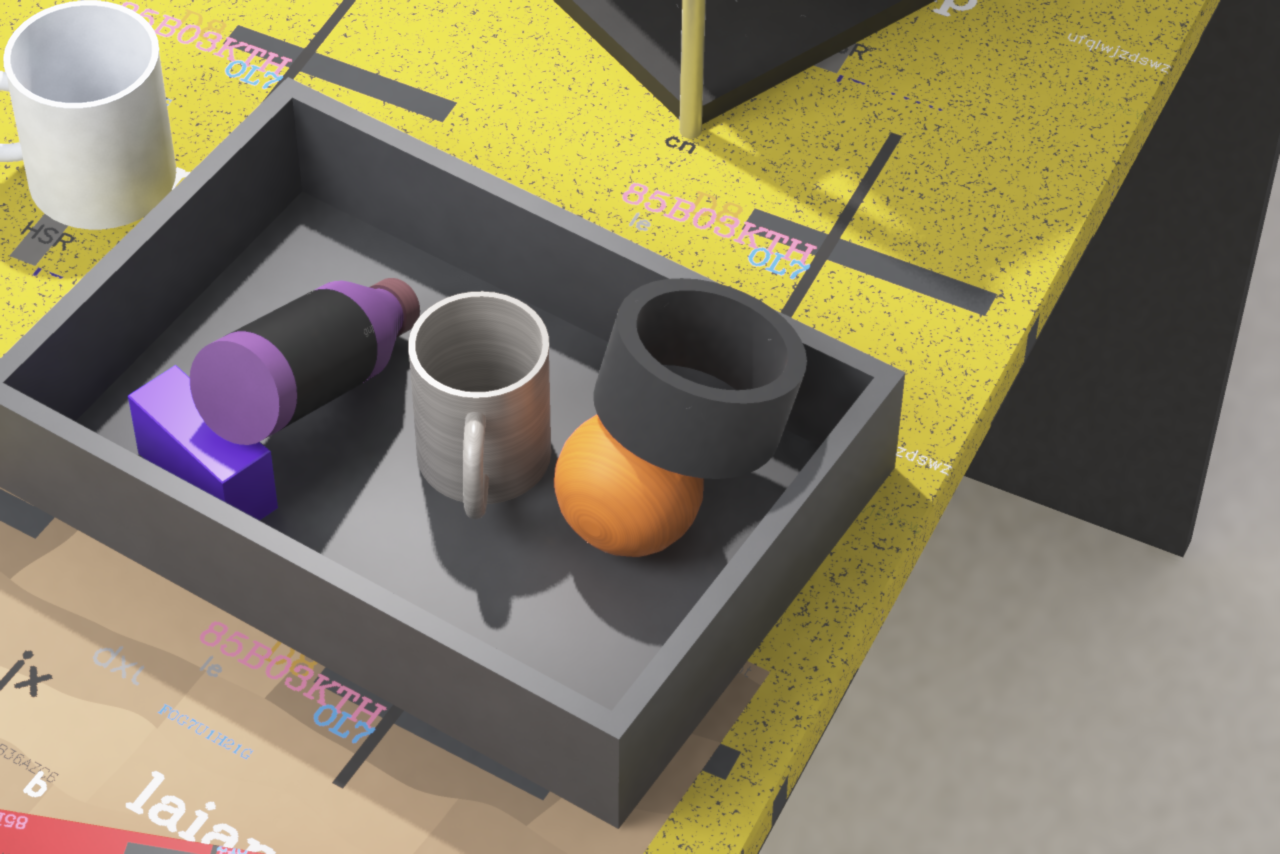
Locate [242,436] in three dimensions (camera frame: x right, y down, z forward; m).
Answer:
(-0.195, 0.005, 1.574)

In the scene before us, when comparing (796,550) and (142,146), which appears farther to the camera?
(142,146)

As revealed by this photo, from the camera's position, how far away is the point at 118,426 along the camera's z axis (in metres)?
1.65

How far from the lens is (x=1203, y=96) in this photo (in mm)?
2300

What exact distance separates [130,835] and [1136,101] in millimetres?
725

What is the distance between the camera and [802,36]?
1.83m

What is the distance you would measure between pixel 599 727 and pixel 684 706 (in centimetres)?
7.2

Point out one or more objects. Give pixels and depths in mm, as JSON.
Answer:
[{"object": "bottle", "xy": [299, 357], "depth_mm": 1572}]

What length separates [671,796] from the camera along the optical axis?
4.975 feet

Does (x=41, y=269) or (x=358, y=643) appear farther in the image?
(x=41, y=269)

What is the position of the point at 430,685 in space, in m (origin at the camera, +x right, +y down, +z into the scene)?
(-0.099, 0.122, 1.514)

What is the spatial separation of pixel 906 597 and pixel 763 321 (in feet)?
3.61

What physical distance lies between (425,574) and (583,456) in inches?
4.12

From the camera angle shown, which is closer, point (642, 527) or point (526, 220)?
point (642, 527)

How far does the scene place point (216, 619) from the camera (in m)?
1.58

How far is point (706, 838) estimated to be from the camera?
1502 mm

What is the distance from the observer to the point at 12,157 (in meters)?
1.75

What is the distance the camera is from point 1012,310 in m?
1.71
